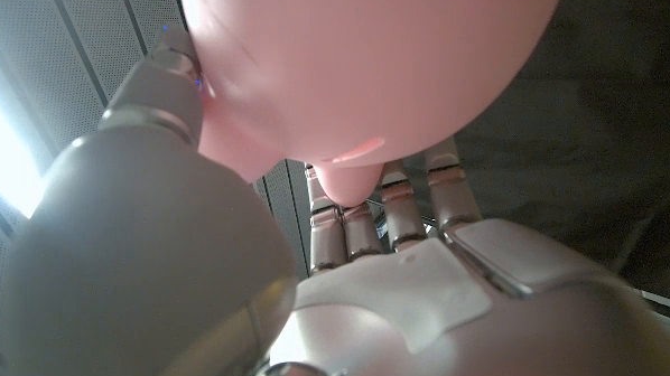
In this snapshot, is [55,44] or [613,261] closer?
[613,261]

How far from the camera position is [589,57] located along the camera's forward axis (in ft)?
1.570

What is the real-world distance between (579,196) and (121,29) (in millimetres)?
1243

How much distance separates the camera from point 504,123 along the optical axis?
56.6cm

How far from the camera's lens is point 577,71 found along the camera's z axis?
1.609 ft

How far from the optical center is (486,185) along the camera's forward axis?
24.20 inches

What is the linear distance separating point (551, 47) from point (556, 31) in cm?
2.4

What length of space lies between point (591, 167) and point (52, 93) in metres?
1.354

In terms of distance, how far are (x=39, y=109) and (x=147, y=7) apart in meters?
0.410

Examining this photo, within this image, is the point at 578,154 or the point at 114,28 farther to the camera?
the point at 114,28

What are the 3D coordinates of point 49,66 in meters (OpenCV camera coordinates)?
(-0.814, -0.318, 0.694)

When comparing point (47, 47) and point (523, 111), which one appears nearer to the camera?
point (523, 111)

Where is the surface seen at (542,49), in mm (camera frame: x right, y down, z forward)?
(400, -245, 507)

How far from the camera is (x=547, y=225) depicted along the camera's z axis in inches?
22.54

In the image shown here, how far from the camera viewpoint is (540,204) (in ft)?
1.871

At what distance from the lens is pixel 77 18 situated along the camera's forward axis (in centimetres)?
70.4

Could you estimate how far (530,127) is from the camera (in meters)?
0.545

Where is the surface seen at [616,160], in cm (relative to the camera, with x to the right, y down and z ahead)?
(53.0, -4.6, 49.2)

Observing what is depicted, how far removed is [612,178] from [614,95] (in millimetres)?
142

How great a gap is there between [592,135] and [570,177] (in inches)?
3.10

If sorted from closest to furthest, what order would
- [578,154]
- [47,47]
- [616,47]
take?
1. [616,47]
2. [578,154]
3. [47,47]

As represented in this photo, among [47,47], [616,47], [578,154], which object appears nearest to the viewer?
[616,47]

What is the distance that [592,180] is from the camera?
1.696 ft
